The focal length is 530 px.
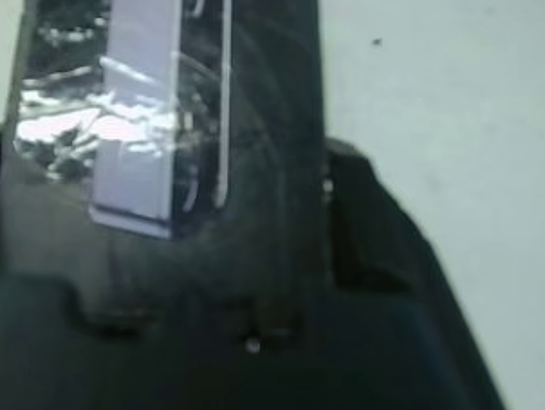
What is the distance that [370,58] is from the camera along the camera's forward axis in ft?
0.561

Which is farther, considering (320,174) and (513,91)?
(513,91)

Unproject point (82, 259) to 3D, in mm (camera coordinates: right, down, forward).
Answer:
(-32, 9, 86)

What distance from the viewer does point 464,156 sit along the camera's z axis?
6.44 inches

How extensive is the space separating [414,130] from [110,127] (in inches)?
3.80

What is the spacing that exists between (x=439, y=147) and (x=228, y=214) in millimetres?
88

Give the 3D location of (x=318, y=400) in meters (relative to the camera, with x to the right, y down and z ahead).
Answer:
(0.004, 0.018, 0.052)

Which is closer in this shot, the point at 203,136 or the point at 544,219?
the point at 203,136

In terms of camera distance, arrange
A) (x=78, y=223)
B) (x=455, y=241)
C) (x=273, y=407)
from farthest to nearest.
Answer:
(x=455, y=241) > (x=78, y=223) > (x=273, y=407)

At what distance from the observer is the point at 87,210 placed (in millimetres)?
90

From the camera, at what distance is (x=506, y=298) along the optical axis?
14.6 cm

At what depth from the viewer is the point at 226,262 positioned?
0.299 ft

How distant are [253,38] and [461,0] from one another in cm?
11.4

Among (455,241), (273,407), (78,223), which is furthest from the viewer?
(455,241)

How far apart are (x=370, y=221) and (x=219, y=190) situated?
26mm

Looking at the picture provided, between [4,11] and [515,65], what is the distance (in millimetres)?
159

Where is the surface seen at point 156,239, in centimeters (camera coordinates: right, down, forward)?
(-2.0, 0.6, 9.0)

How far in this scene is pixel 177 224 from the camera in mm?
91

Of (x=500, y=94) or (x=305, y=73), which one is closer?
(x=305, y=73)

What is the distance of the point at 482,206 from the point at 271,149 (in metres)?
0.079

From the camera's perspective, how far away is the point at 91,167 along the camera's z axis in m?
0.093

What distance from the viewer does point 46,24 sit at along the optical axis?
0.101 m

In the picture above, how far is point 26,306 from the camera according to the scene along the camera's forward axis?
0.052 meters
